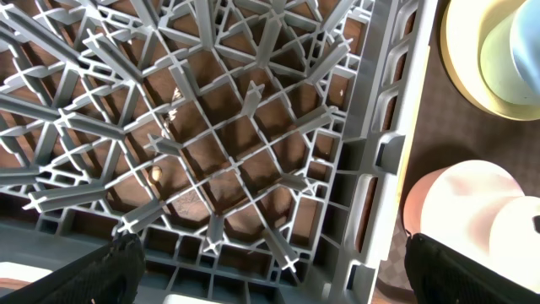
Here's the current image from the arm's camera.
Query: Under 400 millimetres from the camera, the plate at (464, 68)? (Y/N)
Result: Y
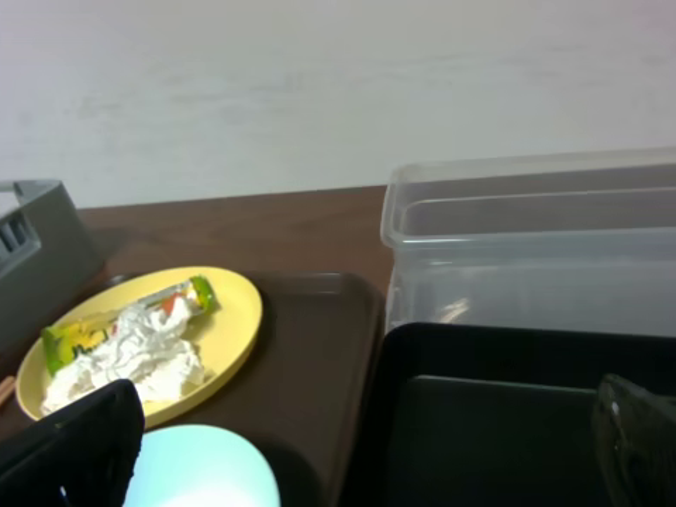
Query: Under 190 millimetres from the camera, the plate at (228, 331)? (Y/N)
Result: N
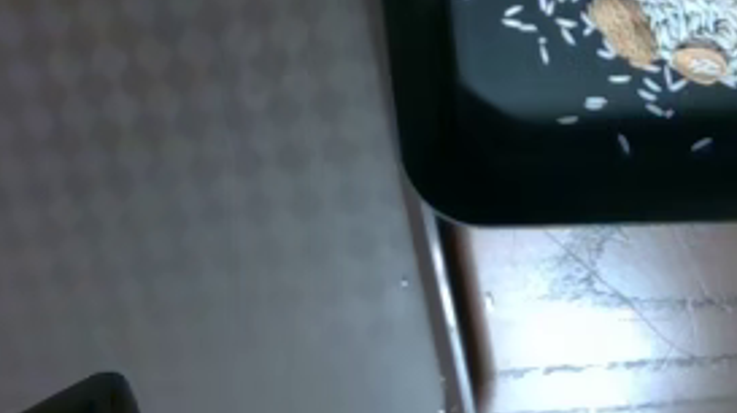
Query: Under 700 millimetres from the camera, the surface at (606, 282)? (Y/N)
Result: Y
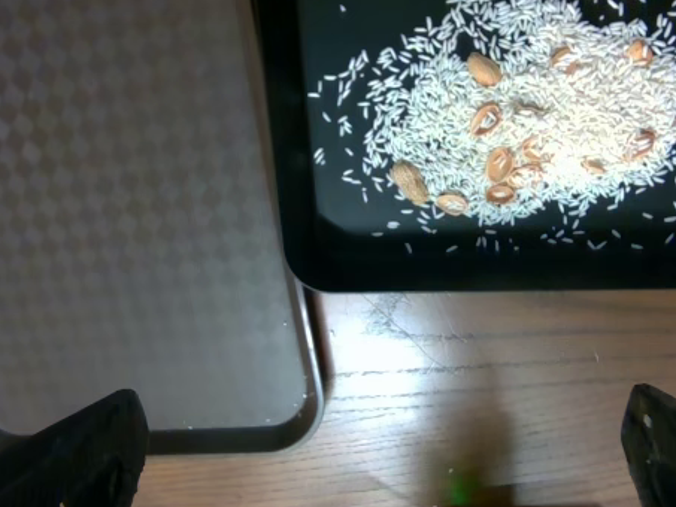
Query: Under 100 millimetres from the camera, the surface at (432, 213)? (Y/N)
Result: N
